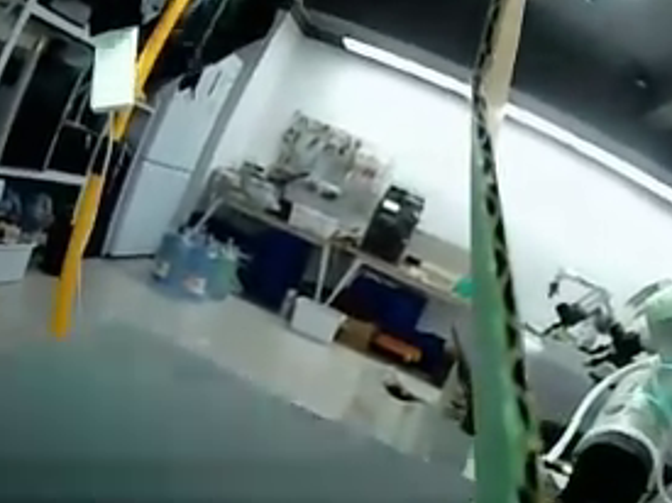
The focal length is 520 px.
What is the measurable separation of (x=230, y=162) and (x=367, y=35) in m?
1.802

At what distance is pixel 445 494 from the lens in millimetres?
609

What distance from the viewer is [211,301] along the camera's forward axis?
13.198 feet

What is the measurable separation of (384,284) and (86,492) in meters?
4.217

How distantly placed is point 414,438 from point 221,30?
1.853 metres

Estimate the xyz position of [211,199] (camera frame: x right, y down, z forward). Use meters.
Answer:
(-1.217, -0.519, 4.890)

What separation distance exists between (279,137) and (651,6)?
3.699 meters

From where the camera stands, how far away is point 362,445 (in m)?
0.682

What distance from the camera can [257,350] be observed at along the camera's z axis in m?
3.365

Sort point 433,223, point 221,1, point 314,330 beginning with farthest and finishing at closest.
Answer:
point 433,223
point 314,330
point 221,1

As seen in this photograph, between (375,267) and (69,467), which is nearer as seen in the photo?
(69,467)

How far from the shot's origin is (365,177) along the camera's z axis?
201.45 inches

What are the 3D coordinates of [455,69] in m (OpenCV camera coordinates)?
(1.018, -1.723, 4.542)

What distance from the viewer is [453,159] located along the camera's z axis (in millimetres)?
4952

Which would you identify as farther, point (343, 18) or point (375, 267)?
point (343, 18)

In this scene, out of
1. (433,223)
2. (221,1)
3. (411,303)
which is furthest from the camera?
(433,223)

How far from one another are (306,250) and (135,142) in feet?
5.877

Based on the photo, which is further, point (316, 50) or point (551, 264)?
point (316, 50)

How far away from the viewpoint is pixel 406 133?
200.00 inches

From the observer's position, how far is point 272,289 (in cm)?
461.2

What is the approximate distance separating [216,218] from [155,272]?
1.047m

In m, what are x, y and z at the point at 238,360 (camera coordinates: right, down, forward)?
(-0.610, 0.629, 3.060)

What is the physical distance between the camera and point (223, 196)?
4.823 meters
